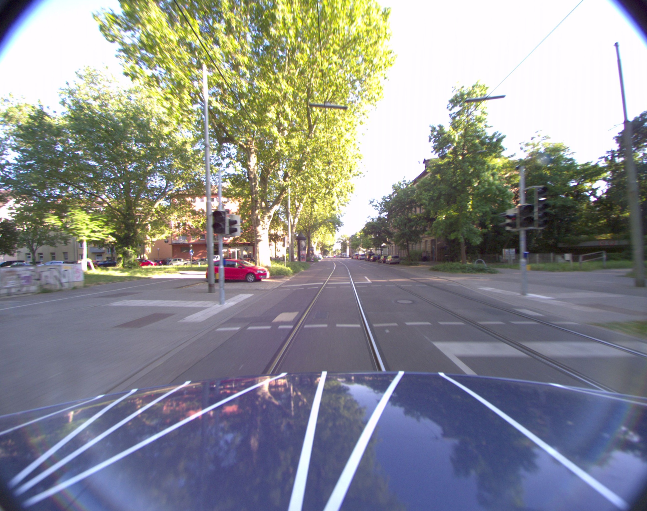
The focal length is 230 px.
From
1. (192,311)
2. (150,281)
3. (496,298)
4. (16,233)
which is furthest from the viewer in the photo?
(16,233)

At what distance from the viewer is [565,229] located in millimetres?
28503

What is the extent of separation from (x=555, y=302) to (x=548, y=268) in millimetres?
12321

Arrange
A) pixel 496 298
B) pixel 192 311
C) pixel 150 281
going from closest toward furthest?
pixel 192 311 → pixel 496 298 → pixel 150 281

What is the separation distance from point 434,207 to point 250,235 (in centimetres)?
3314

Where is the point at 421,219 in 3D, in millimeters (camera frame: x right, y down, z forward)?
(12073, -4807, 28320)

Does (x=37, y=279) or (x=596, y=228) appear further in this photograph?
(x=596, y=228)

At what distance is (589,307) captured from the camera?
6.36 metres

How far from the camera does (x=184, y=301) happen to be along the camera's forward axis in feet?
28.4

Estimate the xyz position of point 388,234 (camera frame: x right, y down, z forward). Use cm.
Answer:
(1225, -448, 4401)

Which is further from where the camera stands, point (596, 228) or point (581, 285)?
point (596, 228)

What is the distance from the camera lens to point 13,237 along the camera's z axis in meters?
29.3

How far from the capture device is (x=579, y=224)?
2926 cm

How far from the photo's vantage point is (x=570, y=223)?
28.3 m

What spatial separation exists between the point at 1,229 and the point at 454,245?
57.8 m

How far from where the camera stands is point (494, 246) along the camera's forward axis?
29027 millimetres

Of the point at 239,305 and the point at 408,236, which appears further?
the point at 408,236

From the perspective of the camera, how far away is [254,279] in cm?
1394

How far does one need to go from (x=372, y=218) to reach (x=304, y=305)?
40.1 m

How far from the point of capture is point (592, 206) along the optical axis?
3137cm

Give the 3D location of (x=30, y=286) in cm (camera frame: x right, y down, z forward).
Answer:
(-1234, 120, 951)

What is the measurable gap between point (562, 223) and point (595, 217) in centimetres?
474

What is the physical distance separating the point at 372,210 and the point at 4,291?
154ft
